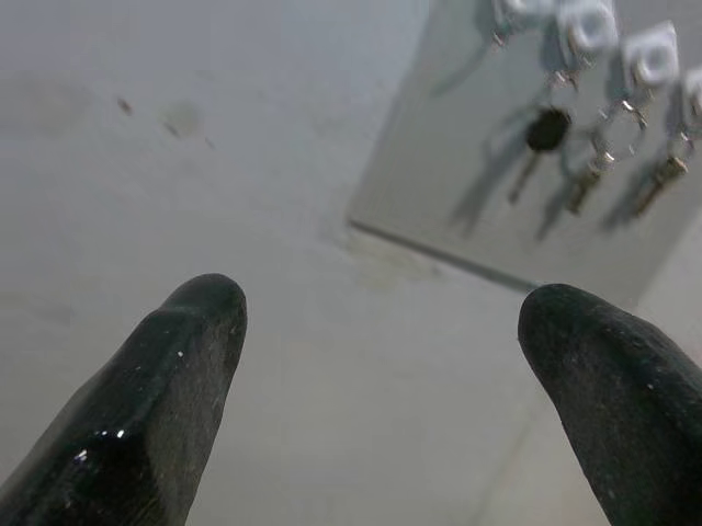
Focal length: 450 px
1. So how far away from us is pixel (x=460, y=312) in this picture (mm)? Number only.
409
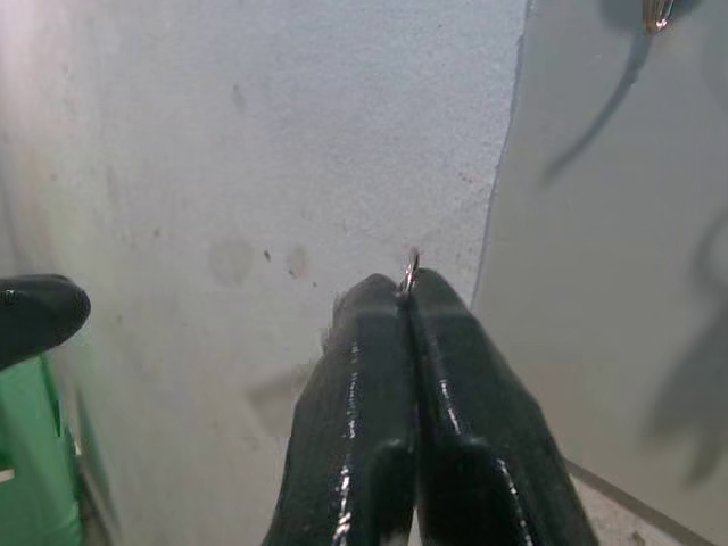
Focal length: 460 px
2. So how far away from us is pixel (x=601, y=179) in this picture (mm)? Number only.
142
